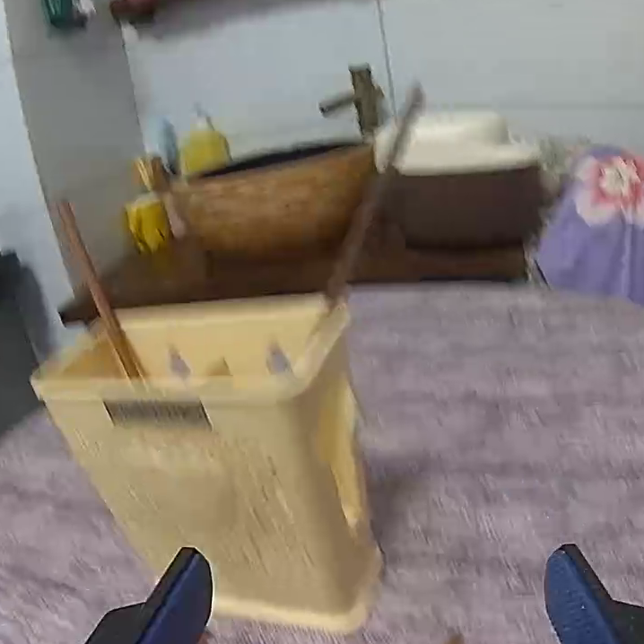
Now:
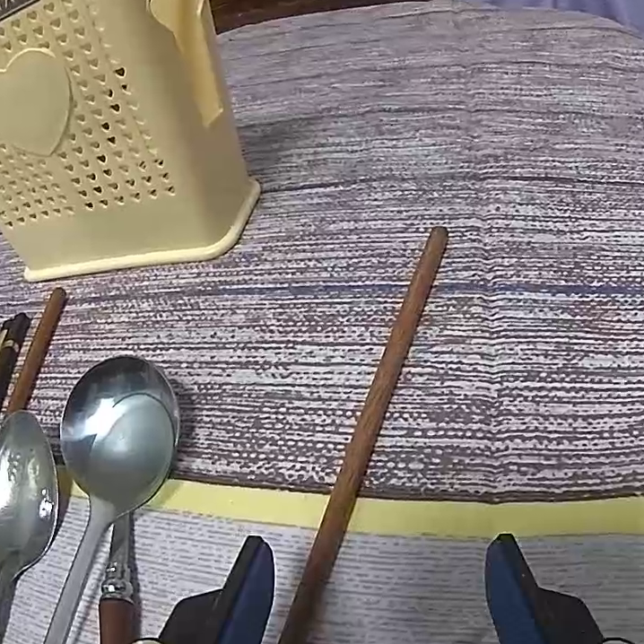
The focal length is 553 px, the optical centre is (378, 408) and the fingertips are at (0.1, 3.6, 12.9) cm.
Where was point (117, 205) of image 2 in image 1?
[261, 575]
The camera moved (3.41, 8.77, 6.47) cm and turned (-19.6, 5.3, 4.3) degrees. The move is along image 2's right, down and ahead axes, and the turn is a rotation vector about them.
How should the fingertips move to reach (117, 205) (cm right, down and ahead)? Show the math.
Match in image 1: (261, 575)
Lens distortion: too large to triangulate
Depth: about 21.2 cm
Right of the camera: about -11.5 cm
Down from the camera: about -8.9 cm
Offset = (right, down, depth) - fingertips = (-11.5, -8.9, 21.2) - (0.1, 3.6, 12.9) = (-11.6, -12.5, 8.3) cm
Between the fingers? no
